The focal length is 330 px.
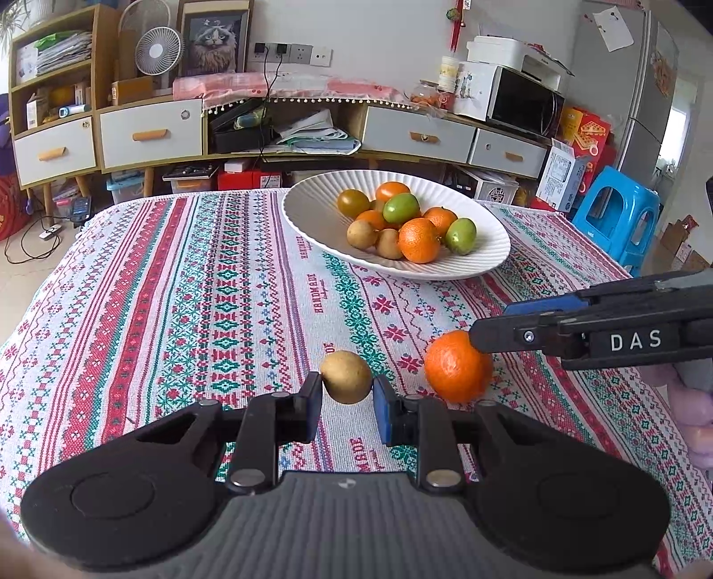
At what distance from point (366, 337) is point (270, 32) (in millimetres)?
1300

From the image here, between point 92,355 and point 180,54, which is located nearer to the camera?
point 92,355

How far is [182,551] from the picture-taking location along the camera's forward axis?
0.037m

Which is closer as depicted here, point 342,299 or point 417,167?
point 342,299

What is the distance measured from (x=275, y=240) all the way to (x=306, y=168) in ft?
3.015

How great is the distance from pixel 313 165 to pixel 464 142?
61.3 centimetres

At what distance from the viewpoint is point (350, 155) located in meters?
1.085

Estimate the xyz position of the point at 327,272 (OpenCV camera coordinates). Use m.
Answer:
(-0.016, -0.027, 0.270)

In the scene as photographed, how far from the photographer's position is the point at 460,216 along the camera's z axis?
0.330m

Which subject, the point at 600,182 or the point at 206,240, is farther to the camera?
the point at 600,182

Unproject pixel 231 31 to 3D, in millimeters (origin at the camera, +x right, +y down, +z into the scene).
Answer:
(-425, -1007, 854)

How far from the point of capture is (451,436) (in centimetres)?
7.7

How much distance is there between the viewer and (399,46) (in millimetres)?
1068

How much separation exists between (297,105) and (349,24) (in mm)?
459

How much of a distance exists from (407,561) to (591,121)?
6.046ft

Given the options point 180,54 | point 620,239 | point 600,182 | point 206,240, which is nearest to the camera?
point 206,240

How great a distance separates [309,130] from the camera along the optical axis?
102.4 cm

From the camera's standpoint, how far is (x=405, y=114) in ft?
3.378

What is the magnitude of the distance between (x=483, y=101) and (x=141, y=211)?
4.214 ft

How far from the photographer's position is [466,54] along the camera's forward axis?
1.114 meters

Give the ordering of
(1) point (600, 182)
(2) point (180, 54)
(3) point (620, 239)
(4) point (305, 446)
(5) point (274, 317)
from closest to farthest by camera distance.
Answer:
(4) point (305, 446), (5) point (274, 317), (2) point (180, 54), (3) point (620, 239), (1) point (600, 182)

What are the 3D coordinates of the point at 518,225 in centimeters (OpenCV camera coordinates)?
(25.5, -11.9, 43.7)

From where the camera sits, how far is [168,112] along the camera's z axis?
31.42 inches
